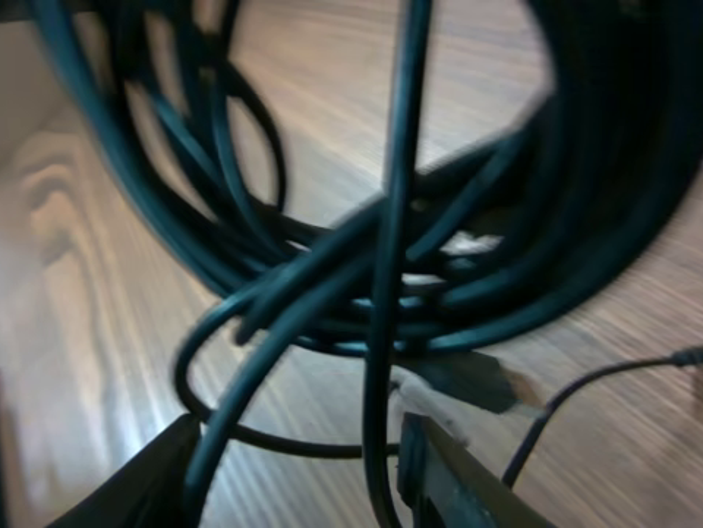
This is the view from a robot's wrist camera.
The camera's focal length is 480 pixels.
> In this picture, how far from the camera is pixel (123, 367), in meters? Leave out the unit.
0.343
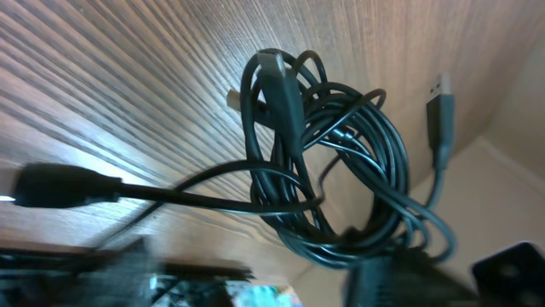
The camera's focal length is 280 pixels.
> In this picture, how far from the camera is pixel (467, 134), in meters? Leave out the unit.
0.743
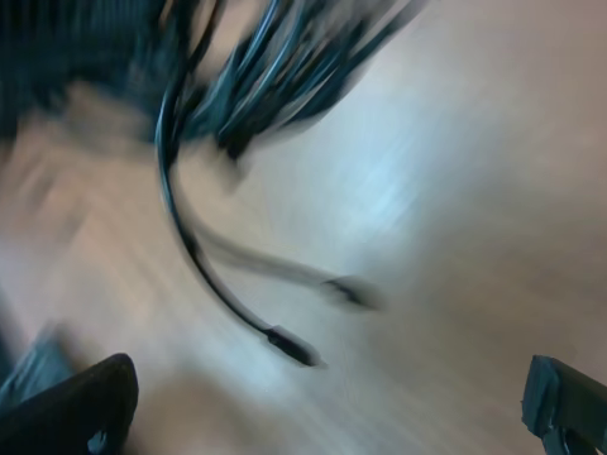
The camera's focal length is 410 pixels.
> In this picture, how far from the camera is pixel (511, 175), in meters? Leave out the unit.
0.231
